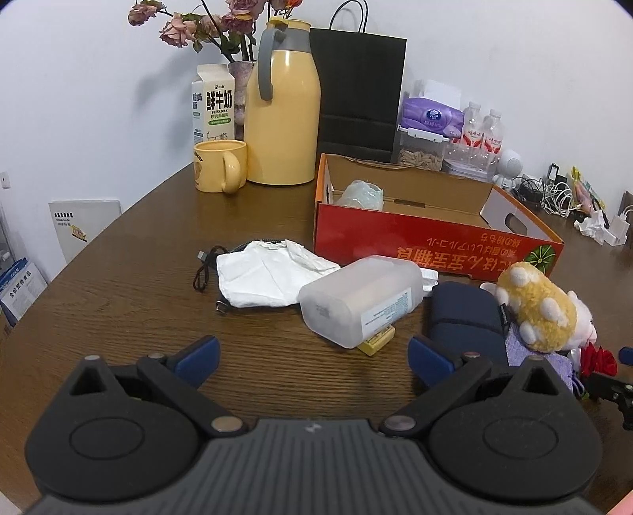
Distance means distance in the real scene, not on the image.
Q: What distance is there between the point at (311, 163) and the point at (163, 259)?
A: 33.5 cm.
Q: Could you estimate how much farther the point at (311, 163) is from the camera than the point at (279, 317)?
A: 28.2 cm.
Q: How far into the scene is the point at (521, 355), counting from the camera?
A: 20.9 cm.
